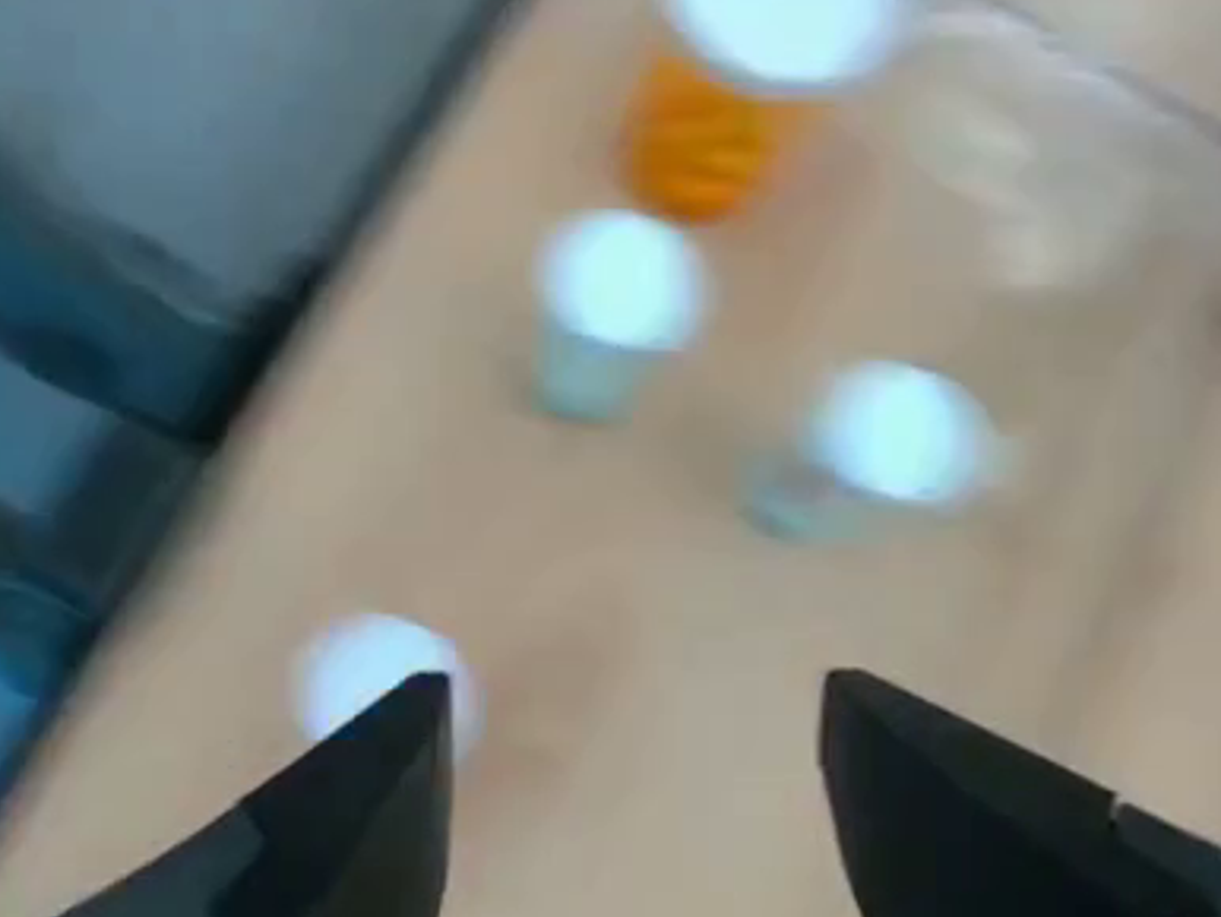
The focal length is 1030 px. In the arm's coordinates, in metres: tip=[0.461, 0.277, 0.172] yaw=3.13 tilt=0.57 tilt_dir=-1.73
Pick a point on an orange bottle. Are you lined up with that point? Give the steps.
Orange bottle: at (706, 124)
Going straight down, the gripper lands at: (523, 742)
Error right in the picture ≈ 0.035 m
Error up in the picture ≈ 0.129 m
Picture right, in the arm's axes = (cos(yaw), sin(yaw)) = (cos(3.13), sin(3.13)) = (-1.000, 0.012)
Picture up, in the arm's axes = (-sin(yaw), cos(yaw)) = (-0.012, -1.000)
Move = error right · picture right + error up · picture up = 0.035 · (-1.000, 0.012) + 0.129 · (-0.012, -1.000) = (-0.037, -0.129) m
Goal = tip + move = (0.461, 0.277) + (-0.037, -0.129) = (0.424, 0.148) m
Length of the move = √((-0.037)² + (-0.129)²) = 0.134 m
Lined up (within 0.02 m)? 0.134 ≥ 0.02, so no
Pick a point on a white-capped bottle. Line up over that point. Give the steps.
White-capped bottle: at (615, 314)
Going straight down, the gripper lands at: (523, 742)
Error right in the picture ≈ 0.010 m
Error up in the picture ≈ 0.076 m
Picture right, in the arm's axes = (cos(yaw), sin(yaw)) = (cos(3.13), sin(3.13)) = (-1.000, 0.012)
Picture up, in the arm's axes = (-sin(yaw), cos(yaw)) = (-0.012, -1.000)
Move = error right · picture right + error up · picture up = 0.010 · (-1.000, 0.012) + 0.076 · (-0.012, -1.000) = (-0.011, -0.076) m
Goal = tip + move = (0.461, 0.277) + (-0.011, -0.076) = (0.450, 0.201) m
Length of the move = √((-0.011)² + (-0.076)²) = 0.077 m
Lined up already (within 0.02 m)? 0.077 ≥ 0.02, so no
